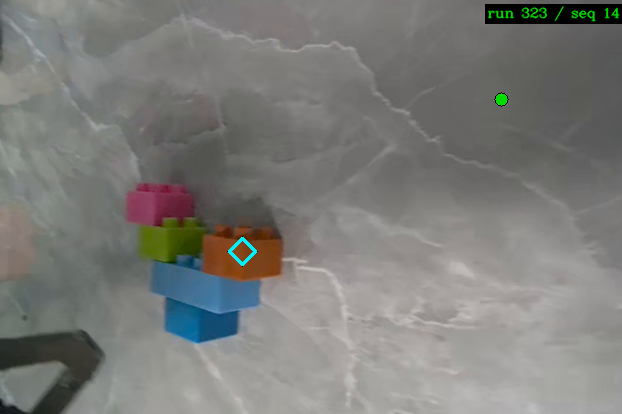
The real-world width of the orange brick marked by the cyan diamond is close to 1.1in.
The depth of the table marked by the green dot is 7.5in.
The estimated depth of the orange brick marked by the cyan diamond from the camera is 9.8in.
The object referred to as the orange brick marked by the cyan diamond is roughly 1.7in long.
